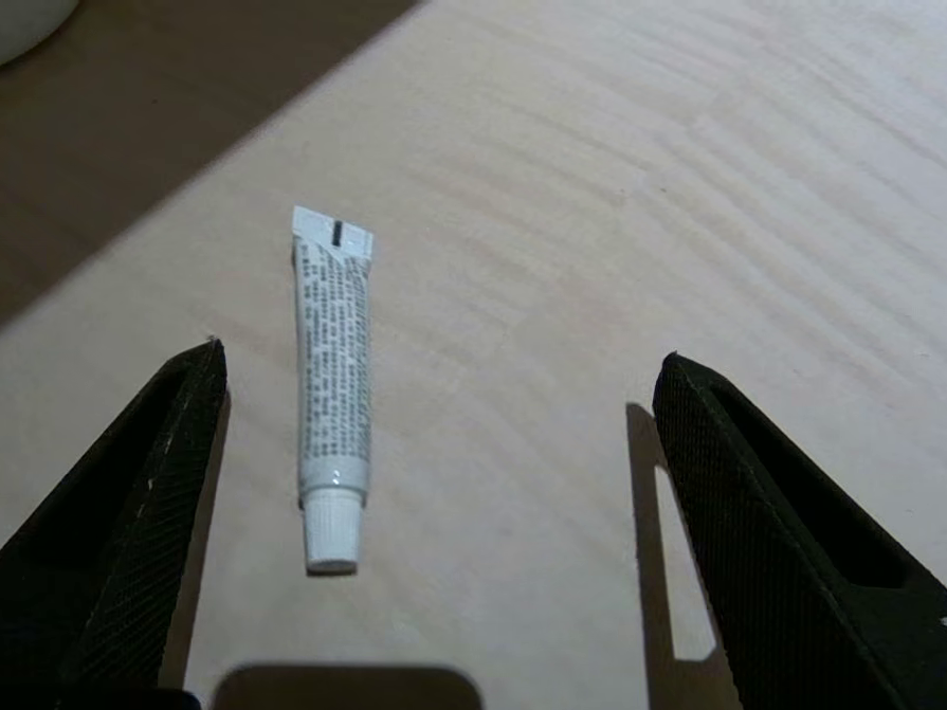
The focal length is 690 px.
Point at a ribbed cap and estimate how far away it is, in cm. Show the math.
Position in the image: (332, 531)
Edges: (332, 488), (332, 574)
Size in the image = 574 - 488 = 86 px
Physical size: about 1.4 cm
Depth = focal length * physical size / size in the image = 690 * 1.4 / 86 = 11.2 cm
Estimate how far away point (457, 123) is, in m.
0.16
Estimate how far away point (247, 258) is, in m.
0.14
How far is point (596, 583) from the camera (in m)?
0.12
